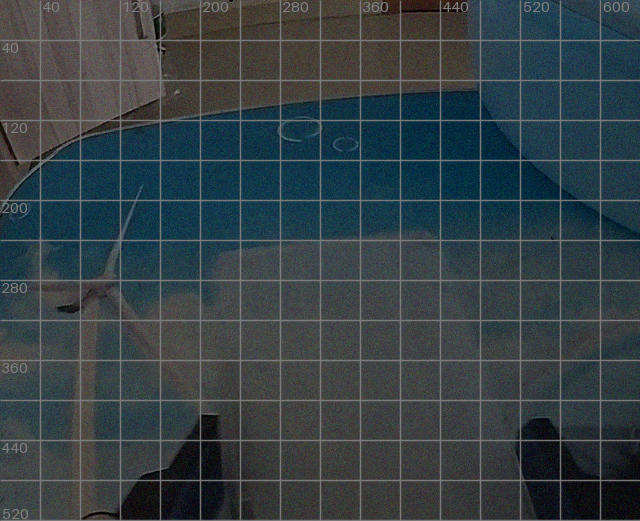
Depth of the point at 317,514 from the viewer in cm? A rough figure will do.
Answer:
11 cm
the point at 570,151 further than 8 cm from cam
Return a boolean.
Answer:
True
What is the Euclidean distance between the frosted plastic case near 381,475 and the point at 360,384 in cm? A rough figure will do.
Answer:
3 cm
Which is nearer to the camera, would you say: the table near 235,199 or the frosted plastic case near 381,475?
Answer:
The frosted plastic case
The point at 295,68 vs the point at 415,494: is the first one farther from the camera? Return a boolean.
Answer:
True
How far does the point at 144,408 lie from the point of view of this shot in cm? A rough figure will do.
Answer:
13 cm
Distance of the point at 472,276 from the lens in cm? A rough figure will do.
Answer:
16 cm
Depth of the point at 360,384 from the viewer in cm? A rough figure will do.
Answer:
14 cm
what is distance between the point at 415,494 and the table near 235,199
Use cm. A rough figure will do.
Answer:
12 cm
